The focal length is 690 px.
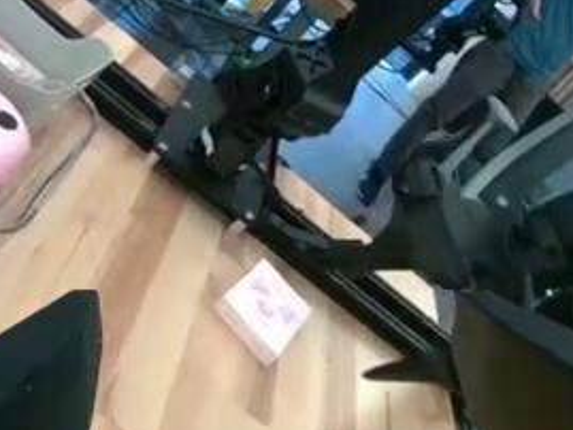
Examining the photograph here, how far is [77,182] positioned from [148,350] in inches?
6.27

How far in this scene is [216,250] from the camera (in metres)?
0.632

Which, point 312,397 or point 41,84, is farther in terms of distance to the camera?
point 312,397

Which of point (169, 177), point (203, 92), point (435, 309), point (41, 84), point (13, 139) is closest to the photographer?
point (13, 139)

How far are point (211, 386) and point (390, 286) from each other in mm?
336

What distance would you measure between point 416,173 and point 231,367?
20.6cm

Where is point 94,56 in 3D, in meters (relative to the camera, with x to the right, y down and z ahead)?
(-0.158, -0.131, 0.553)

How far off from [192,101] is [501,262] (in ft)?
1.341

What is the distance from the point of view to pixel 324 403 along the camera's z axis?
59.6 centimetres

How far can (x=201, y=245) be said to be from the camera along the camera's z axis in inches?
24.42

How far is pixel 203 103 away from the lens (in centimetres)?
73.8

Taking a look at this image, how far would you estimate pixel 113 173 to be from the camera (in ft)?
1.963

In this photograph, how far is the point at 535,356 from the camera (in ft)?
0.284

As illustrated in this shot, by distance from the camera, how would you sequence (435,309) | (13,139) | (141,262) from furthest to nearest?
1. (435,309)
2. (141,262)
3. (13,139)

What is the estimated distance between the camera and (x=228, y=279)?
2.026 ft

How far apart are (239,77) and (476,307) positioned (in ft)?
1.833

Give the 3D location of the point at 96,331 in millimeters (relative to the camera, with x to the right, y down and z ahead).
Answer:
(-28, 17, 99)

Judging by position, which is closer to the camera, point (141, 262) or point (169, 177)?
point (141, 262)

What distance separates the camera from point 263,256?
0.684 metres

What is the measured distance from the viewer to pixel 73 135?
0.595 m

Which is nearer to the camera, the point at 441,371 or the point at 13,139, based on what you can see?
the point at 13,139

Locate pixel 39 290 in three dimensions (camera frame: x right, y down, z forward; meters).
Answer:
(-0.167, 0.051, 0.452)

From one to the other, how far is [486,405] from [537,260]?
36.1cm
